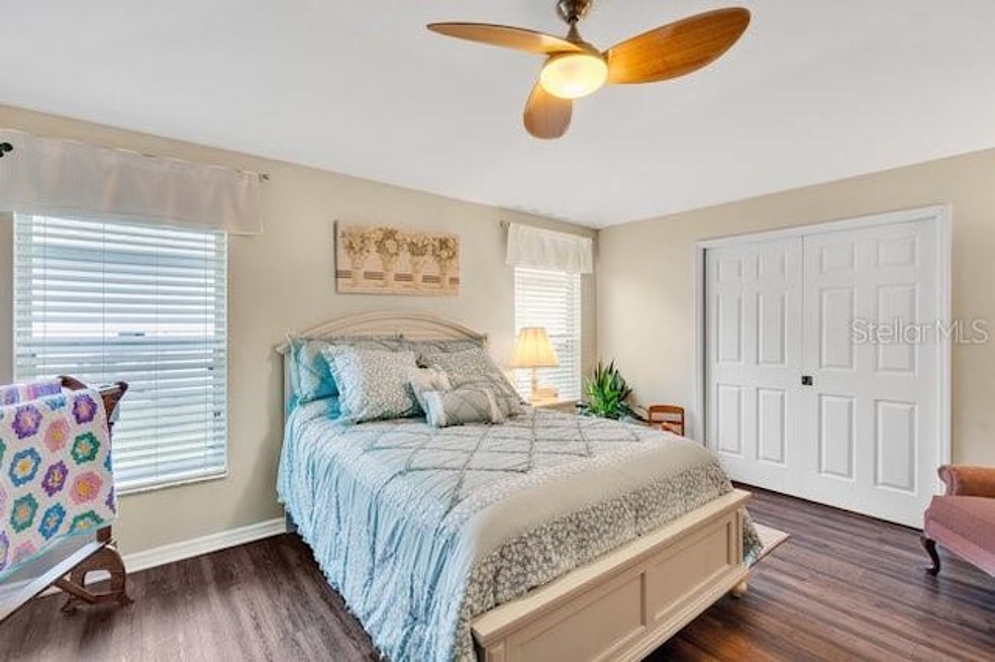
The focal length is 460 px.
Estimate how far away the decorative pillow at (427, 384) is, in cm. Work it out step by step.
Opposite edges: (417, 402), (446, 373)
Actual span ≈ 24.1 cm
Span in the image = √((446 − 417)² + (402 − 373)²) = 41 px
Distance = focal length × actual span ÷ span in the image = 460 × 24.1 ÷ 41 = 270.4 cm
